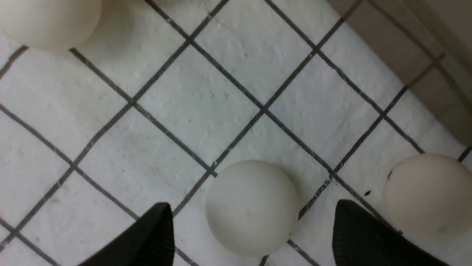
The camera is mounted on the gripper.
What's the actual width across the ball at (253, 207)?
4.3 centimeters
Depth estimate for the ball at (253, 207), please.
15.2 centimeters
